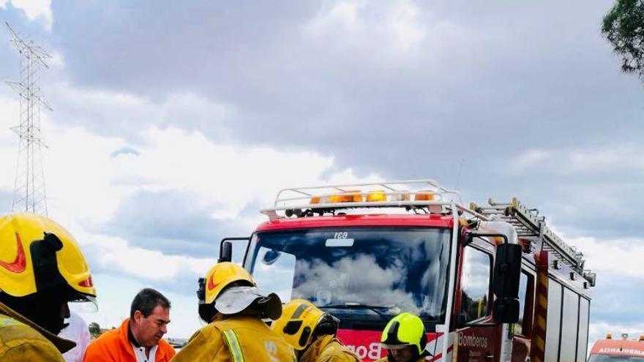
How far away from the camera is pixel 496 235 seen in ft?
20.2

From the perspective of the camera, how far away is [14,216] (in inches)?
93.1

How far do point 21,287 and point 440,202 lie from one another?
5.08 m

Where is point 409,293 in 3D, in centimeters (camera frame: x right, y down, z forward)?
(74, 95, 643)

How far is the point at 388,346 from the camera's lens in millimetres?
5203

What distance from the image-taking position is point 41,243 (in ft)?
7.50

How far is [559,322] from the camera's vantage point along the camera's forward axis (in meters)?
9.65

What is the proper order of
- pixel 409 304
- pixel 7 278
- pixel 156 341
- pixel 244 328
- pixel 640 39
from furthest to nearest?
pixel 640 39 > pixel 409 304 > pixel 156 341 > pixel 244 328 > pixel 7 278

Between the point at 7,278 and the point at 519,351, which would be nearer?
the point at 7,278

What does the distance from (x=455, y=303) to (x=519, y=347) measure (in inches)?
83.6

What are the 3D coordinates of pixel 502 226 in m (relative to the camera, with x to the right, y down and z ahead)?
(1.81, 0.45, 7.65)

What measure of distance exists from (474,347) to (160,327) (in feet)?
9.85

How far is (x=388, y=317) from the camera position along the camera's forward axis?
6254mm

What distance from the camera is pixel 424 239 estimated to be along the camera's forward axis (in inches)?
261

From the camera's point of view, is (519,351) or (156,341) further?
(519,351)

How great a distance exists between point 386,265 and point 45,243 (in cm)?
461

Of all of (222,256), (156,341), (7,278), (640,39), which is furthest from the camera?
(640,39)

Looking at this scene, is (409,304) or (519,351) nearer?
(409,304)

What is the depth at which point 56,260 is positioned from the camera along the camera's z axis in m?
2.30

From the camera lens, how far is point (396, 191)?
7.41m

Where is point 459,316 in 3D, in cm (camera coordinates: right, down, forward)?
(114, 112, 632)

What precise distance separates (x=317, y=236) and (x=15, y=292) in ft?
16.4

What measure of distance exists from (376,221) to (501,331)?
1664 millimetres
